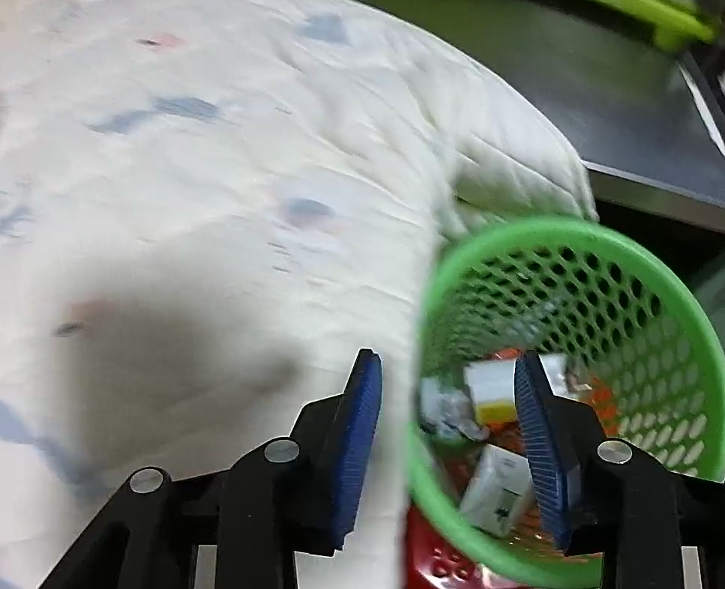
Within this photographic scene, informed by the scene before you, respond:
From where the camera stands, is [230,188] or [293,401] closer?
[293,401]

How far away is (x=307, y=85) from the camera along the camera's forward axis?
26.9 cm

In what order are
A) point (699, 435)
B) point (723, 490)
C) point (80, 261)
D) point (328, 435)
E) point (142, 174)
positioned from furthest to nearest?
point (699, 435) > point (142, 174) > point (80, 261) > point (328, 435) > point (723, 490)

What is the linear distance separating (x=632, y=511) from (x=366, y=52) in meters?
0.313

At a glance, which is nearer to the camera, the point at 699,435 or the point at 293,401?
the point at 293,401

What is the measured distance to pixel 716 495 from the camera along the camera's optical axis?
0.201 feet

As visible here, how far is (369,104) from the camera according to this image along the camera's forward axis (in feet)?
0.859

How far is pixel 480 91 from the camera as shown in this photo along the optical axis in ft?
0.921

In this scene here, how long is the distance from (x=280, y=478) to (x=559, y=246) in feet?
1.051

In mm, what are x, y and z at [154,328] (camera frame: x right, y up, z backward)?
(-96, -17, -196)

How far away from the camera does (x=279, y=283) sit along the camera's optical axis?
211 millimetres

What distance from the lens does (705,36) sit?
1.048 feet

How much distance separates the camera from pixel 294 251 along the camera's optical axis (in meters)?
0.219

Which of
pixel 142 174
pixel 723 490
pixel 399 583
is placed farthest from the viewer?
pixel 142 174

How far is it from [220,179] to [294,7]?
18.5 cm

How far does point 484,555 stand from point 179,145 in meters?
0.285

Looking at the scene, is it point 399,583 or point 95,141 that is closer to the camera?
point 399,583

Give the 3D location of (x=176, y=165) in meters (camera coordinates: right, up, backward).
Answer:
(-0.106, 0.068, -0.236)

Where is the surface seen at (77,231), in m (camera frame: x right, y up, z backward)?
(-0.156, 0.028, -0.213)

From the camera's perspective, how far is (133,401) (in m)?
0.181

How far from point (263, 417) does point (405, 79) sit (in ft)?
0.734

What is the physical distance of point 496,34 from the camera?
33.9cm
